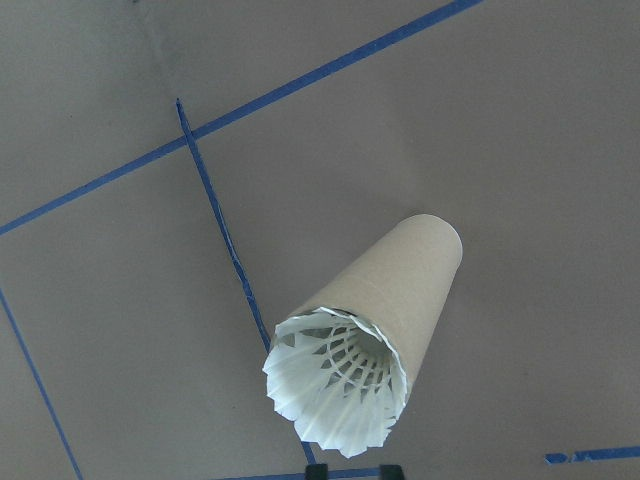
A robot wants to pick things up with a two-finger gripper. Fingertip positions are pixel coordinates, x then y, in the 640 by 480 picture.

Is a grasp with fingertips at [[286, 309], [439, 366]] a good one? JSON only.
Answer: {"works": true}

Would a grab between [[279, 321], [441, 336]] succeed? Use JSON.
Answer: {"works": true}

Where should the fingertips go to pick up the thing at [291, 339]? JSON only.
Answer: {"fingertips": [[291, 295], [428, 400]]}

